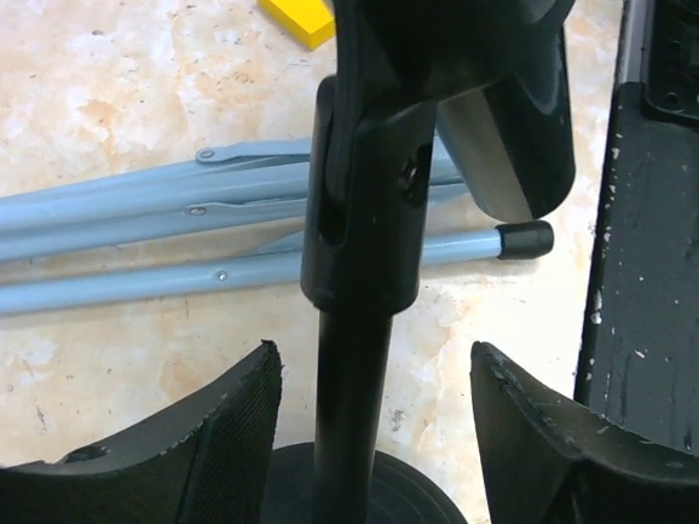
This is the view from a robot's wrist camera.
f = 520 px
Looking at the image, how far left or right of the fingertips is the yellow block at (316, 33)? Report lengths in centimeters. left: 3.5 centimeters
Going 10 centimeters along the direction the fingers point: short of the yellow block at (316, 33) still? yes
